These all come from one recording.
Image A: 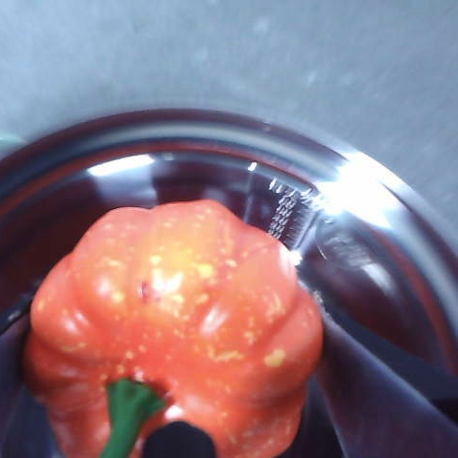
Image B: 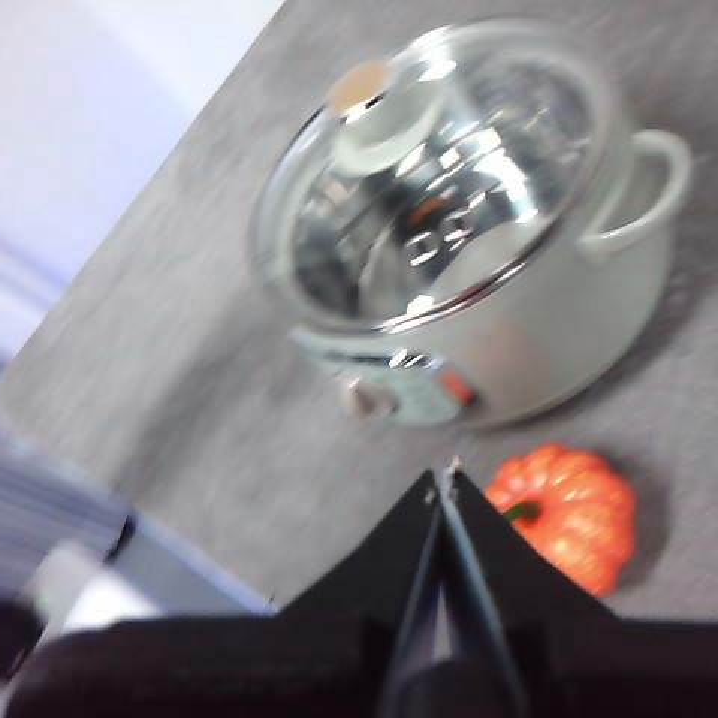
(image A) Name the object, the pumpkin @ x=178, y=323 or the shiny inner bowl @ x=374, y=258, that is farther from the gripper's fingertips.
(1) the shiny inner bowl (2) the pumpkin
1
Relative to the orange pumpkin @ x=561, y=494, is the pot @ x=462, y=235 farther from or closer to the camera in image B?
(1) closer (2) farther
2
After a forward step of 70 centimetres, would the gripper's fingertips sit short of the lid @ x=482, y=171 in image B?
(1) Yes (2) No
2
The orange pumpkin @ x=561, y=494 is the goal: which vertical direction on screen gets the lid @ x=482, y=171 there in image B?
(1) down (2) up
1
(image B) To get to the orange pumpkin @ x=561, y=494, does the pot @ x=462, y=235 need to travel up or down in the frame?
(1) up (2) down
2
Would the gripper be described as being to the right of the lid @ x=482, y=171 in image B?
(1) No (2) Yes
1
